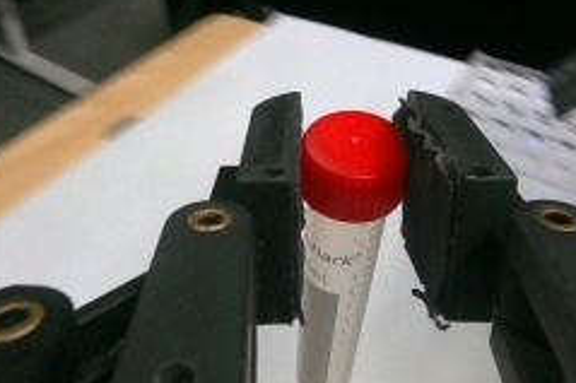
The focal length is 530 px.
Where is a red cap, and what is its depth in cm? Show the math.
Pixel: (355, 152)
Edge pixels: (354, 112), (354, 220)
Apparent span = 220 - 112 = 108 px
Physical span ~ 1.9 cm
Depth = focal length * physical span / apparent span = 530 * 1.9 / 108 = 9.3 cm
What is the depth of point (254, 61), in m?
0.57
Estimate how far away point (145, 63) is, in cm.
60.4
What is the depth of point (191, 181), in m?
0.42
